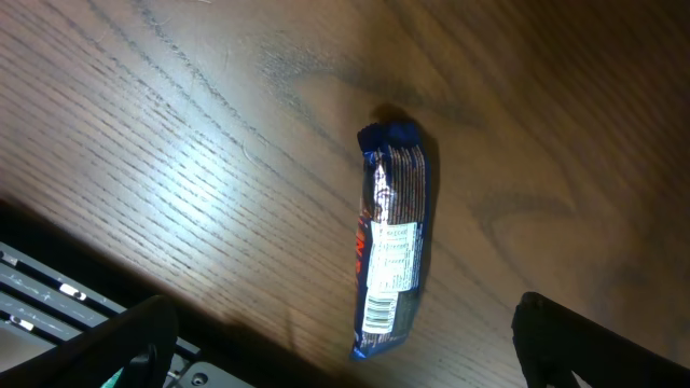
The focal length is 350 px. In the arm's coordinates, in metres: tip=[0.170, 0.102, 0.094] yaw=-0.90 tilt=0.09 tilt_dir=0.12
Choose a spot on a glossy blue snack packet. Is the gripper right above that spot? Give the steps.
Glossy blue snack packet: pixel (394, 206)
Spot straight below the gripper: (334, 186)
Gap right in the picture: about 0.029 m
Gap up in the picture: about -0.001 m
Picture right, in the arm's axes = (cos(yaw), sin(yaw)) = (cos(-0.90), sin(-0.90)) = (0.622, -0.783)
Picture up, in the arm's axes = (-sin(yaw), cos(yaw)) = (0.783, 0.622)
Move = gap right * picture right + gap up * picture up = 0.029 * (0.622, -0.783) + (-0.001) * (0.783, 0.622) = (0.017, -0.023) m
New position = tip + move = (0.170, 0.102) + (0.017, -0.023) = (0.187, 0.079) m
Length of the move = sqrt(0.017^2 + (-0.023)^2) = 0.029 m
Lined up (within 0.02 m)? 0.029 >= 0.02, so no
